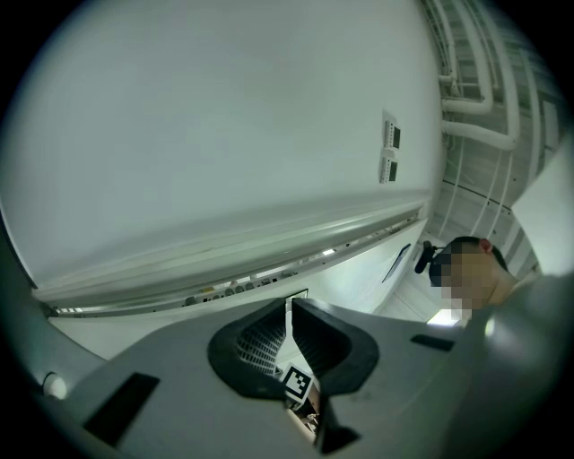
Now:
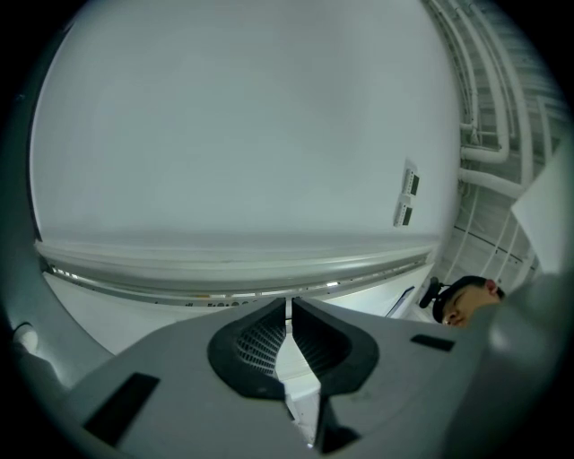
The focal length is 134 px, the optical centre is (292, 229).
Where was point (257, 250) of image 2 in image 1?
[240, 231]
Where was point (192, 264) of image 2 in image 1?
[179, 260]
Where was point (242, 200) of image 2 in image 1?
[211, 182]
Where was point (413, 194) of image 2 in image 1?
[396, 147]
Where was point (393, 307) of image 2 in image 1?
[392, 267]
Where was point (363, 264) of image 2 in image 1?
[354, 226]
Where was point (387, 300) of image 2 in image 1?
[384, 262]
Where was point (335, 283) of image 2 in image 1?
[331, 251]
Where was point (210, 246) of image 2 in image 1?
[191, 237]
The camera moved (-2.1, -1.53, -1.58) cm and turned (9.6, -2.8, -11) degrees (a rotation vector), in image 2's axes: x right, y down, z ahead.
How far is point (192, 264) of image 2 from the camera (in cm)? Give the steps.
Match in image 1: (179, 260)
Lens distortion: too large to triangulate
Depth ≈ 24.0 cm
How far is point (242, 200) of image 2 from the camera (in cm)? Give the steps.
Match in image 1: (211, 182)
Lens distortion: too large to triangulate
Depth ≈ 23.4 cm
